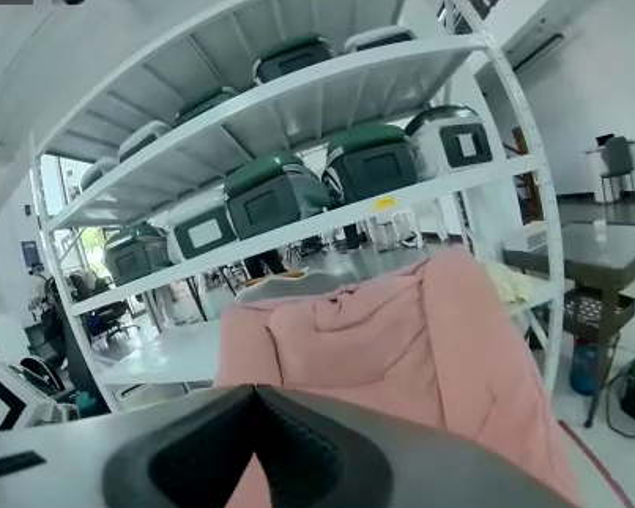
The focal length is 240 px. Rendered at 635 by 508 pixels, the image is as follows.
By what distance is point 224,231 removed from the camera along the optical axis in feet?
2.764

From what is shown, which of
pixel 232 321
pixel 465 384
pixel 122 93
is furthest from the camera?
pixel 122 93

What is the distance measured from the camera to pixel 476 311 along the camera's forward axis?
1.407 ft

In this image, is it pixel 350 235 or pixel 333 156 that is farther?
pixel 350 235

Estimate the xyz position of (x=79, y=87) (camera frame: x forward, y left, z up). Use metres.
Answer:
(0.592, 0.954, 0.768)

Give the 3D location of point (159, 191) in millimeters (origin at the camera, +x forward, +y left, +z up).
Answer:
(1038, 793, 342)

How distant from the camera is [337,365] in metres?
0.513

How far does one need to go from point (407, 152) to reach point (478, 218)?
0.662 m

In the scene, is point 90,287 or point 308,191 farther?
point 90,287

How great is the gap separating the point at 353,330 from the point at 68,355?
1818mm

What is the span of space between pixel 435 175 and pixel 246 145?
749 mm

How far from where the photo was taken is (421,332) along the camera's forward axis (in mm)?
507

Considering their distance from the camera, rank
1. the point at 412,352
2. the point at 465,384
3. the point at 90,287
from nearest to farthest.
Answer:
the point at 465,384 → the point at 412,352 → the point at 90,287

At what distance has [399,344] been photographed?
1.648 feet

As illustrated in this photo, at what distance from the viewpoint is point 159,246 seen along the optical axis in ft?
2.817

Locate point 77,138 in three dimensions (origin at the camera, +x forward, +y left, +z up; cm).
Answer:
(75.7, 114.4, 63.1)

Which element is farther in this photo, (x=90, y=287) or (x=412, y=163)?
(x=90, y=287)

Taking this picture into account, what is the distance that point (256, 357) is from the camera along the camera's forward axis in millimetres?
518

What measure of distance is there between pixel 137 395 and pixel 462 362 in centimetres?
160.8

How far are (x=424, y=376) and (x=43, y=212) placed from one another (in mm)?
1570

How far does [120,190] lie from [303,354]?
998 millimetres

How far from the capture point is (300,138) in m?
1.123

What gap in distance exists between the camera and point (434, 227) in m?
3.587
